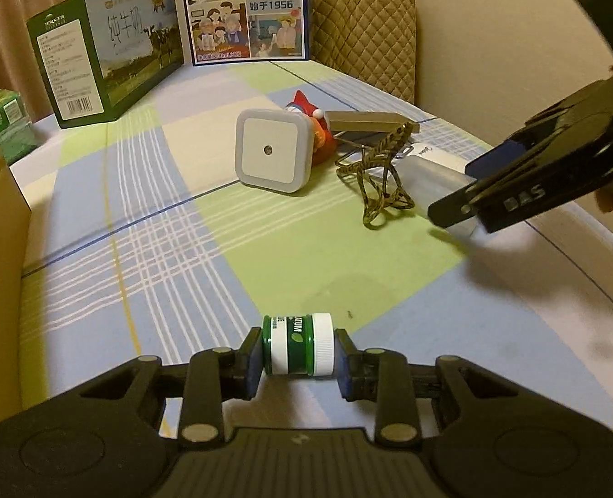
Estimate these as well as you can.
**What distance separates the surface at [267, 289] from the camera?
A. 36cm
B. 21cm**
B

**which is deeper the surface at [435, 183] or the surface at [132, 69]
A. the surface at [435, 183]
B. the surface at [132, 69]**
B

**What is the true 3D distance from the surface at [59, 47] to the surface at [340, 64]?
A. 28cm
B. 40cm
C. 19cm
D. 59cm**
D

